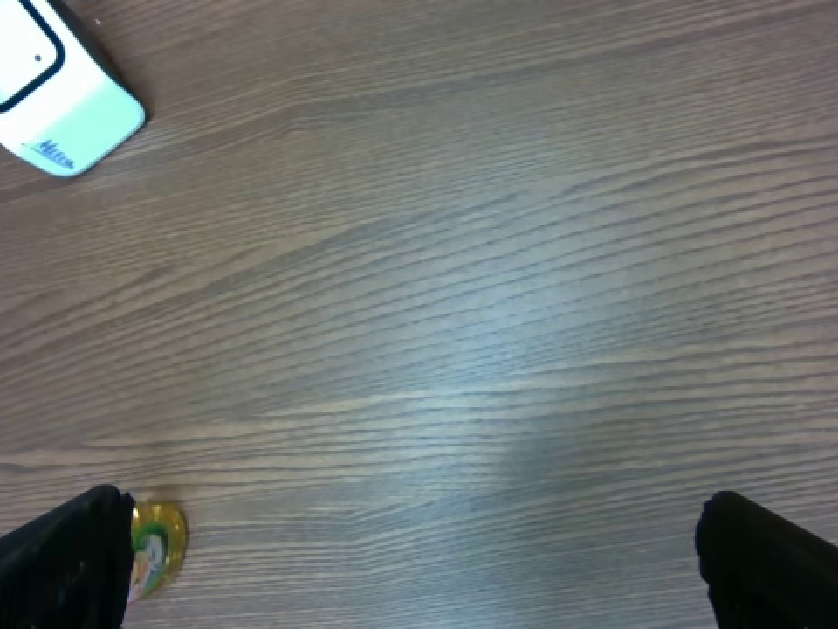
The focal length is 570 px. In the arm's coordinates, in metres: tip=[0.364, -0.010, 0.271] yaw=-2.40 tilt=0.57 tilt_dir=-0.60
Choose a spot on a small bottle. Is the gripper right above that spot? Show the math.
Small bottle: pixel (157, 516)
Where the gripper would land: (493, 417)
Gap right in the image ≈ -0.223 m
Gap up in the image ≈ -0.069 m
Image right, in the arm's axes = (cos(yaw), sin(yaw)) = (cos(-2.40), sin(-2.40)) = (-0.737, -0.675)
Image up, in the arm's axes = (-sin(yaw), cos(yaw)) = (0.675, -0.737)
Move = gap right · image right + gap up · image up = -0.223 · (-0.737, -0.675) + (-0.069) · (0.675, -0.737) = (0.118, 0.201) m
Goal = tip + move = (0.364, -0.010) + (0.118, 0.201) = (0.482, 0.191) m
Distance to move = √(0.118² + 0.201²) = 0.233 m
Lined up (within 0.02 m)? 0.233 ≥ 0.02, so no
